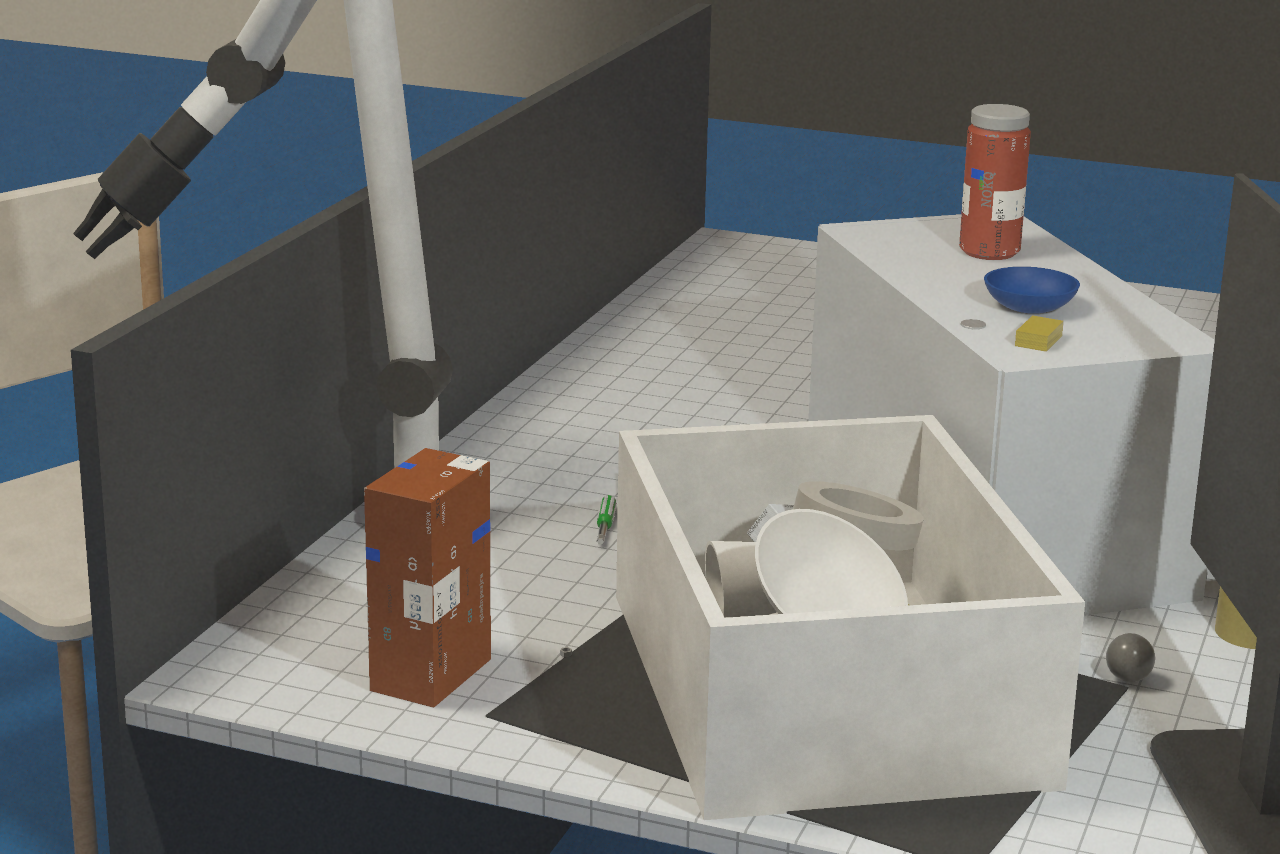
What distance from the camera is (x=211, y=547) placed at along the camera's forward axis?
208.0 centimetres

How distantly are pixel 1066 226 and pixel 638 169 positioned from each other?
3017mm

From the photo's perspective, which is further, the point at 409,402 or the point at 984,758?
the point at 409,402

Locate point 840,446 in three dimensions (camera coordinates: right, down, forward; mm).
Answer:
(187, 18, 2141)

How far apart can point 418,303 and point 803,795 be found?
25.70 inches

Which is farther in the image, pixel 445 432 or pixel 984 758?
pixel 445 432

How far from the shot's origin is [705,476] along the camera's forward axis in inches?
83.74

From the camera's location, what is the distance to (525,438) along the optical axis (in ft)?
8.319

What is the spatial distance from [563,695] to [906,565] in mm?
398

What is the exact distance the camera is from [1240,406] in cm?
192.7

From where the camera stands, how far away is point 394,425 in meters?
2.248

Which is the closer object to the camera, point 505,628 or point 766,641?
point 766,641

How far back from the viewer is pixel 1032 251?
236.8 cm

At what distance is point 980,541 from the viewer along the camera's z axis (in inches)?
78.70

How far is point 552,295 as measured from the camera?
2.779 meters

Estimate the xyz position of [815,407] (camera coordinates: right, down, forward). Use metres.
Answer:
(0.191, -0.021, 2.493)

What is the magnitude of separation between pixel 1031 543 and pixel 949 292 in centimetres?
41.1
